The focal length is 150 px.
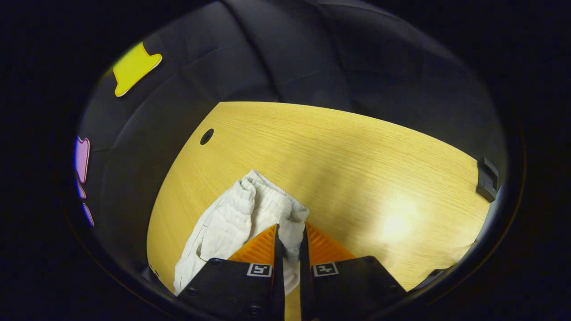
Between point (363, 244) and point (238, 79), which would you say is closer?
point (363, 244)

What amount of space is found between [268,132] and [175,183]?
1.001ft

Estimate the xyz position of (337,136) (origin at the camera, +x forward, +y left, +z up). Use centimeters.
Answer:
(18.2, -7.0, 3.7)

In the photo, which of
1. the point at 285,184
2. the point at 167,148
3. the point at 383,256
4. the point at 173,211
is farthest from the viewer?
the point at 167,148

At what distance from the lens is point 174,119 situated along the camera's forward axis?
0.331 metres

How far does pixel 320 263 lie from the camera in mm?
69

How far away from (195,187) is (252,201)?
0.577 ft

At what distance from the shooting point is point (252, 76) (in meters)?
0.458

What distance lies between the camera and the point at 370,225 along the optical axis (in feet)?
0.366

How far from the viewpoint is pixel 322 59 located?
1.219 feet

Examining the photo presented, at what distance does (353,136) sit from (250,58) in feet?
1.647

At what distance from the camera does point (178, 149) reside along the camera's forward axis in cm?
38.1

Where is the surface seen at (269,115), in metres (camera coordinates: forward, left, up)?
(0.270, 0.032, 0.101)

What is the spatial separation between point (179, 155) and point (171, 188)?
133 millimetres

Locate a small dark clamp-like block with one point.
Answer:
(487, 178)

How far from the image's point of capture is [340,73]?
38.2 centimetres

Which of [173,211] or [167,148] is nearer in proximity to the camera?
[173,211]

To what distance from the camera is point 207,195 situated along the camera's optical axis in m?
0.223
